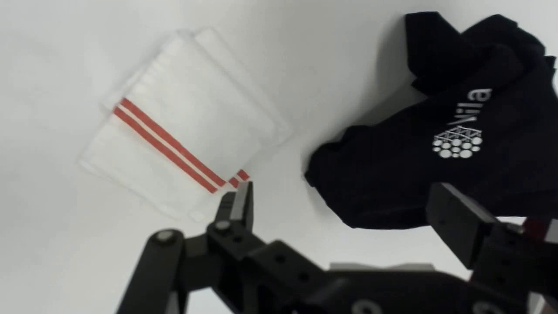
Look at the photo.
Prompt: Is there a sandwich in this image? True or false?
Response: False

